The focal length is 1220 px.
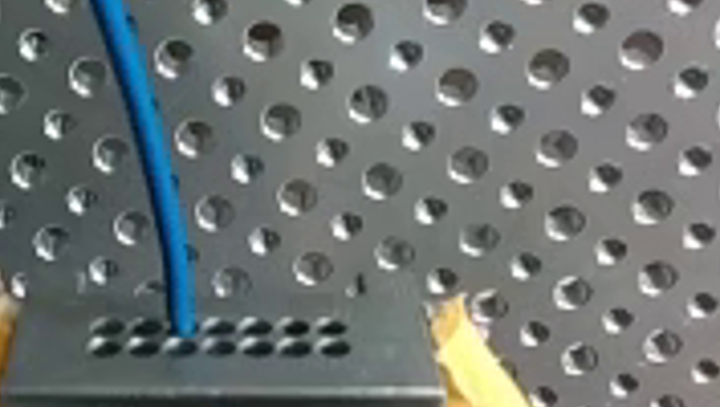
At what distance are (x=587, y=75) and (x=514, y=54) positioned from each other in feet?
0.057

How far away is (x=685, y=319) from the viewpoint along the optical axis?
0.317 m

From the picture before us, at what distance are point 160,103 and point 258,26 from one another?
0.028 m

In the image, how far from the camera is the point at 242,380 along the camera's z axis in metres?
0.113

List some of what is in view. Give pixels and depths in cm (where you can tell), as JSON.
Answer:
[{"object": "dark grey connector", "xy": [221, 388], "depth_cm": 11.2}, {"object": "cable", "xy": [115, 22]}]

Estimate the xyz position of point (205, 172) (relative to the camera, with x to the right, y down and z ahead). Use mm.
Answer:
(-36, -7, 285)

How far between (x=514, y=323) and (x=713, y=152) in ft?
0.203

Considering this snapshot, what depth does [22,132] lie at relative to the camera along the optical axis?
0.901 feet

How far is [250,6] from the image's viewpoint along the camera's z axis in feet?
0.874

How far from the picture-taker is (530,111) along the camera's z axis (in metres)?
0.286

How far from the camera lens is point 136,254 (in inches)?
11.54

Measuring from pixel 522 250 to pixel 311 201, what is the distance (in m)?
0.053

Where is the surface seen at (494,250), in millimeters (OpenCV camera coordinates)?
(32, 11, 302)

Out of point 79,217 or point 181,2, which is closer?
point 181,2

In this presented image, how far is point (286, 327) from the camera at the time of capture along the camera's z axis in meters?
0.122

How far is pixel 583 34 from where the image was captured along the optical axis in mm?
278

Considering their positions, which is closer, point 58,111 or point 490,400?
point 490,400

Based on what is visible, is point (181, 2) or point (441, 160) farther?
point (441, 160)
